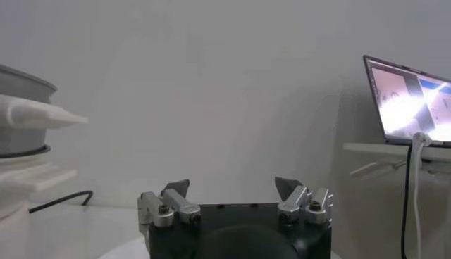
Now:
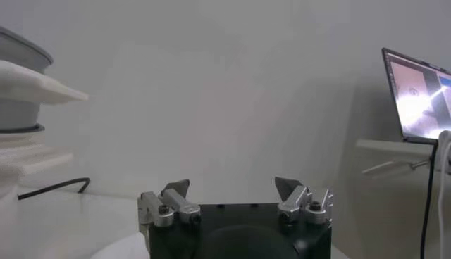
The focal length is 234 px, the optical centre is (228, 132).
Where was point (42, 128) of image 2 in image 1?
[49, 148]
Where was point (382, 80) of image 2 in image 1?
[365, 85]
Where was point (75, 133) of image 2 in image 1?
[76, 149]
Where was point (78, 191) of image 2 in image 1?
[82, 204]
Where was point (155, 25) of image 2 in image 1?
[148, 45]
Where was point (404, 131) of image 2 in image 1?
[387, 133]
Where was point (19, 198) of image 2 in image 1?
[30, 211]
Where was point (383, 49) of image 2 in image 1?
[365, 56]
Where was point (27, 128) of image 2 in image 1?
[36, 149]
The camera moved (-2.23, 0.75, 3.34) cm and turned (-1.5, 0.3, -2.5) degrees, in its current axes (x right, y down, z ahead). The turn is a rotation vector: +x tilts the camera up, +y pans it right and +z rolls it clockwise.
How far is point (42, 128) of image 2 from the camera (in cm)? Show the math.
Same point in image 1: (49, 148)
Lens distortion: small
Without the rotation = (49, 148) rotated by (1.5, -0.3, 2.5) degrees = (47, 134)
Shift in y = 134 - 128 = 6 px, too small to triangulate
Depth by eye ≈ 23.5 cm
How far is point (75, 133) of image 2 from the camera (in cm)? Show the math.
Same point in image 1: (76, 149)
Lens distortion: small
Without the rotation = (76, 149) rotated by (1.5, -0.3, 2.5) degrees = (74, 136)
Shift in y = 136 - 133 = 3 px, too small to triangulate
Depth by eye ≈ 48.6 cm
